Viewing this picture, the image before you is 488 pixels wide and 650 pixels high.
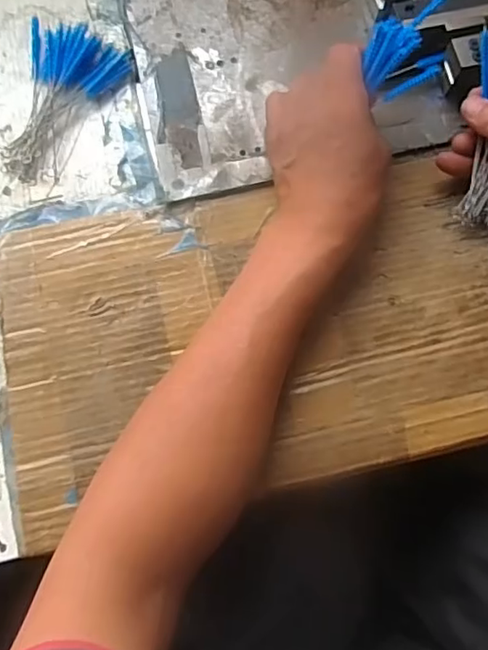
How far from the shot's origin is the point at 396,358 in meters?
0.407

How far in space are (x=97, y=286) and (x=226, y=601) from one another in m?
0.238

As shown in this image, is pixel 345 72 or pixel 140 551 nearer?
pixel 140 551

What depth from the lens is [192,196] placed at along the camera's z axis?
16.44 inches

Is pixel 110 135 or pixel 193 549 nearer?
pixel 193 549

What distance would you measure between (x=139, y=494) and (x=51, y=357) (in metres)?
0.134

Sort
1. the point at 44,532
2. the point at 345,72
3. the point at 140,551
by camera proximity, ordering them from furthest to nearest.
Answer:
1. the point at 44,532
2. the point at 345,72
3. the point at 140,551

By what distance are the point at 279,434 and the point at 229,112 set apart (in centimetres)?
24.5

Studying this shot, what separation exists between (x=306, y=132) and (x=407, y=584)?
35.1 cm

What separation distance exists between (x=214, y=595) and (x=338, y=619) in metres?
0.089

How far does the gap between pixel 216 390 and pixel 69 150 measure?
0.233m

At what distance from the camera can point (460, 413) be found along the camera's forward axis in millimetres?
403

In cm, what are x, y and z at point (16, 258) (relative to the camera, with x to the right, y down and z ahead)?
(-16.8, -5.1, 41.1)

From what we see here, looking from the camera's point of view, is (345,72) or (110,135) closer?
(345,72)

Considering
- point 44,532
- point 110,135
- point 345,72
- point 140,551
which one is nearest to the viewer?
point 140,551

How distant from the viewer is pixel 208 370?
0.347m

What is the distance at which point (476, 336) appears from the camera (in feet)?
1.350

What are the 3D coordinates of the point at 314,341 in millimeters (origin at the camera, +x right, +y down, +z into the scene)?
(49, 9, 406)

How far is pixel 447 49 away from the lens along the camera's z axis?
15.96 inches

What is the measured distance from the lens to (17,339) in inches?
15.96

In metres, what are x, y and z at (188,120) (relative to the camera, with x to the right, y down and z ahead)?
(-0.044, -0.162, 0.426)

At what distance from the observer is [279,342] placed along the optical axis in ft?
1.178

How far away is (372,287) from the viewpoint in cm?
41.1
